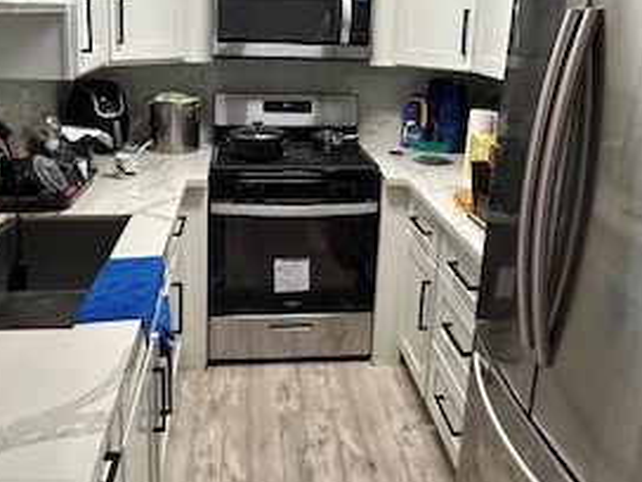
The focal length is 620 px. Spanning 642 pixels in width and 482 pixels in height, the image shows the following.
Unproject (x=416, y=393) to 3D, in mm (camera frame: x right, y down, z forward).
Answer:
(409, 624, 2783)

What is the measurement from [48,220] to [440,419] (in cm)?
154

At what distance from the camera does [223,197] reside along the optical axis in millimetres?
2641

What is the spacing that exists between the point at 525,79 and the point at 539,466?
0.84m

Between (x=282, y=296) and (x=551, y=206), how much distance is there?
1780 mm

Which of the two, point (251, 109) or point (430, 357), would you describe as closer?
point (430, 357)

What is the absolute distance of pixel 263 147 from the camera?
2720 millimetres

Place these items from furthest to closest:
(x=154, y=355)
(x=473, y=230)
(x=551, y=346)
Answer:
1. (x=473, y=230)
2. (x=154, y=355)
3. (x=551, y=346)

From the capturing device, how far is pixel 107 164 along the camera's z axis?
8.83ft

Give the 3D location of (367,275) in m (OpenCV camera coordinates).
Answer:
(0.21, 0.13, 2.86)

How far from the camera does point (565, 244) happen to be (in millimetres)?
1203

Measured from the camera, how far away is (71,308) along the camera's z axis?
1.92 meters

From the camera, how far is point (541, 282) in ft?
4.09

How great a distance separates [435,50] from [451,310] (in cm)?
124

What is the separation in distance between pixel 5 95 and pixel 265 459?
1.65 m

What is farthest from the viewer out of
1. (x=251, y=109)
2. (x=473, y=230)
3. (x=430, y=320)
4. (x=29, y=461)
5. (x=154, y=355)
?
(x=251, y=109)

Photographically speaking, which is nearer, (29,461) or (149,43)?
(29,461)

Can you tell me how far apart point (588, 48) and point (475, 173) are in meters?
1.12

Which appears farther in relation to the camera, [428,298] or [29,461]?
[428,298]

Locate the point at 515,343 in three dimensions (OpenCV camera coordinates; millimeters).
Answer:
(448, 223, 1475)

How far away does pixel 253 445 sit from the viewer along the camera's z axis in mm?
2452

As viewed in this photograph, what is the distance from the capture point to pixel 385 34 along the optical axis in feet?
9.31

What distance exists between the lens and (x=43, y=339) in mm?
1295
